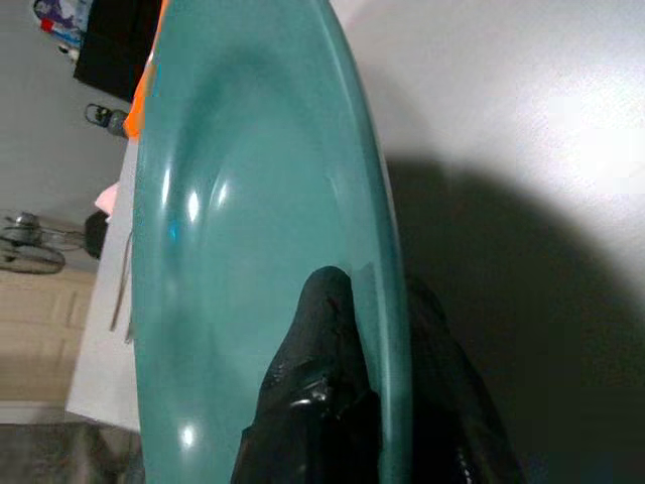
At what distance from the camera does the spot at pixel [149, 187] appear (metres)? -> 0.212 m
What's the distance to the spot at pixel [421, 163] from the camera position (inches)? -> 4.9 in
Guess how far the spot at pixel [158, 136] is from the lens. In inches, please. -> 7.8 in
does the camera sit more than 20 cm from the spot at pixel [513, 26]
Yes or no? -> no
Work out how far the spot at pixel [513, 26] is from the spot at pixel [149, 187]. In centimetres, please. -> 17.9 cm
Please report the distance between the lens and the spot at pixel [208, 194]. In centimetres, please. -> 19.3 cm
